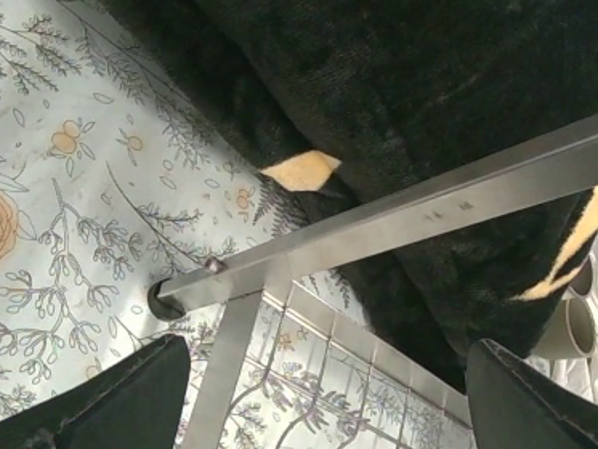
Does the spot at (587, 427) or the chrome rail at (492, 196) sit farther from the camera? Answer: I think the chrome rail at (492, 196).
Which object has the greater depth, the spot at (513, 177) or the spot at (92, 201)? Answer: Looks like the spot at (92, 201).
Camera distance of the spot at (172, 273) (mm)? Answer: The spot at (172, 273) sits about 357 mm away.
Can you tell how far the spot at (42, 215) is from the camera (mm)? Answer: Somewhere near 315 mm.
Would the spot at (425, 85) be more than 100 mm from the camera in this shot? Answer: yep
